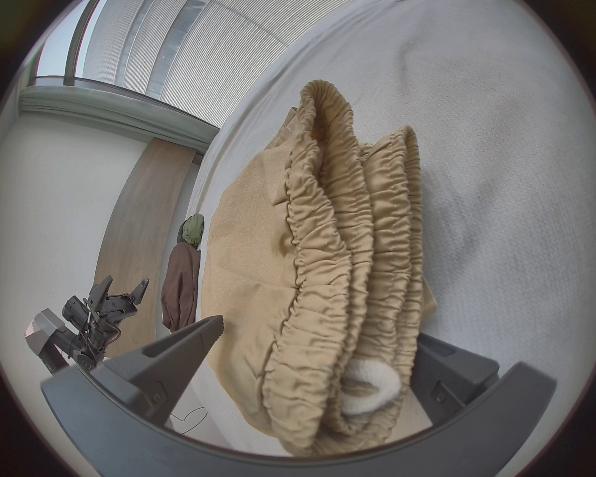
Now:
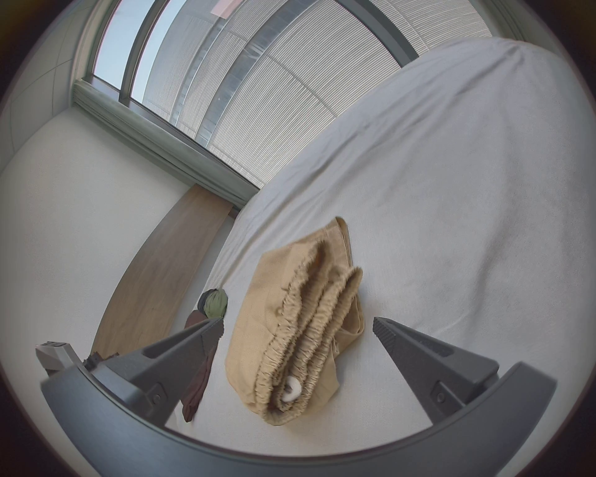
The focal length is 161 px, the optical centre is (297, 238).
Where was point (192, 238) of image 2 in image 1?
[161, 190]
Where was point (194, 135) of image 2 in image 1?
[144, 89]
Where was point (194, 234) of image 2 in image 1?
[162, 186]
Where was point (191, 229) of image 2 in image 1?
[158, 181]
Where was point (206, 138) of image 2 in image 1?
[157, 89]
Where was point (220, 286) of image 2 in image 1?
[195, 215]
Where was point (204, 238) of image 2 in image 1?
[173, 188]
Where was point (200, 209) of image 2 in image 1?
[163, 161]
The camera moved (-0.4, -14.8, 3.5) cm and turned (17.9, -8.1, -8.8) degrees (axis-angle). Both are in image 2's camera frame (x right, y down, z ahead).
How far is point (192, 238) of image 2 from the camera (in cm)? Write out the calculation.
Match in image 1: (161, 190)
Lens distortion: too large to triangulate
Estimated depth ≈ 101.5 cm
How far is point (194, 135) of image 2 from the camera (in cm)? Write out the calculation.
Match in image 1: (144, 89)
Lens distortion: too large to triangulate
Estimated depth ≈ 103.6 cm
